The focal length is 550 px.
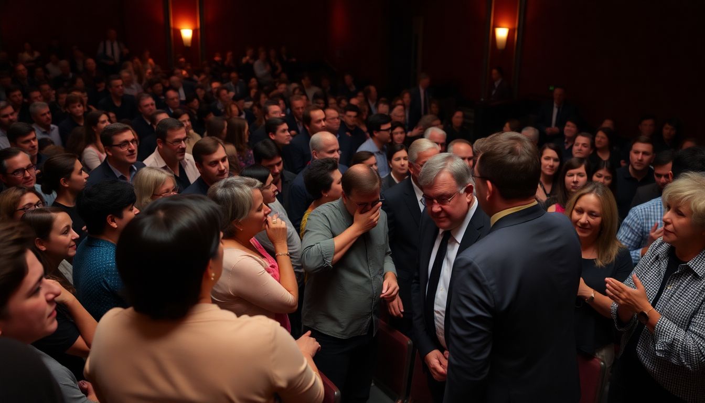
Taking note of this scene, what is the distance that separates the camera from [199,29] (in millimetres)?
15289

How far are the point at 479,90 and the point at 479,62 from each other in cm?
60

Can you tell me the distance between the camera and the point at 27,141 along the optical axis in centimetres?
471

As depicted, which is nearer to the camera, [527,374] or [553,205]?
[527,374]

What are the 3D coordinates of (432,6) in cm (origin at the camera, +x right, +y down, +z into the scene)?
(191, -466, 1305)

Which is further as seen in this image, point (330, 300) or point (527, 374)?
point (330, 300)

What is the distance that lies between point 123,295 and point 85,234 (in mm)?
2260

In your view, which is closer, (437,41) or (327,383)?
(327,383)

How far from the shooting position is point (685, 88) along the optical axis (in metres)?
8.00

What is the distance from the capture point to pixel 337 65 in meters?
16.1

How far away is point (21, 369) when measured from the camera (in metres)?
1.21

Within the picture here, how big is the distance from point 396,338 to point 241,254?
1247mm

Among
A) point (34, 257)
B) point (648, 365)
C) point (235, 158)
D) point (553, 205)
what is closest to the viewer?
point (34, 257)

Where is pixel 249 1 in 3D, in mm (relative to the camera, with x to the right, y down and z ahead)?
(-2986, -5797, 15859)

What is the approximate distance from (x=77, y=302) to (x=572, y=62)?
958cm

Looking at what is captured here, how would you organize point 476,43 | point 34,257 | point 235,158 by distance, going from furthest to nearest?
point 476,43
point 235,158
point 34,257

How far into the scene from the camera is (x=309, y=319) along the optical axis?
2805mm

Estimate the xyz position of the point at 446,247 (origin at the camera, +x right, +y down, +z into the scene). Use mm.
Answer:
(436, 216, 2551)

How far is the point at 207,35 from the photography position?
15.5 m

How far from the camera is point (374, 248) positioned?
2.81m

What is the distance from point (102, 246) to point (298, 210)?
1.71 m

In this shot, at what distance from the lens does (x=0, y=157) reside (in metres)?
3.74

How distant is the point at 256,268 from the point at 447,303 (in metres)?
0.83
